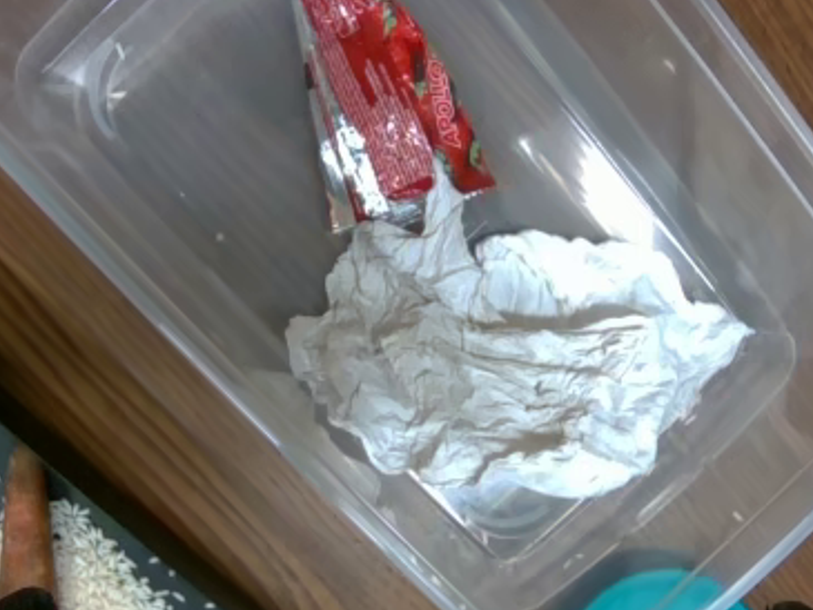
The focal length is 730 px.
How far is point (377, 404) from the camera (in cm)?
28.2
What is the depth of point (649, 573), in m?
0.341
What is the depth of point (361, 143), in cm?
27.4
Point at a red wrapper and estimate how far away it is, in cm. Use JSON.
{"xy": [393, 123], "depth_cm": 27.0}
